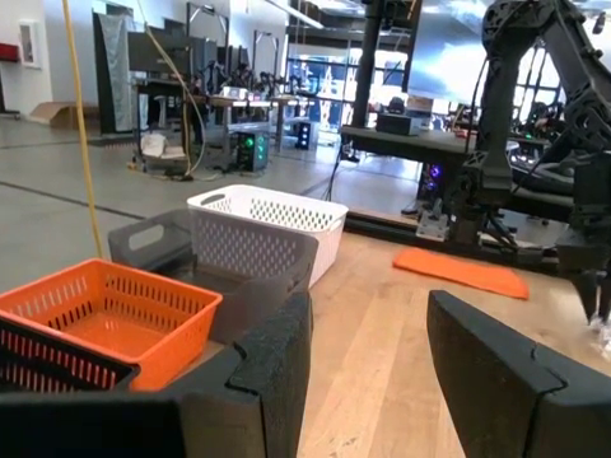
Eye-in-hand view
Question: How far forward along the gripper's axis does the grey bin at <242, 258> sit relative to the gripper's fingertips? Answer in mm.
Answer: 384 millimetres.

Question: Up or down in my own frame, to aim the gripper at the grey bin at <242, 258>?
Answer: Down.

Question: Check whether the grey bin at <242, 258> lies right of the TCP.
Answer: No.

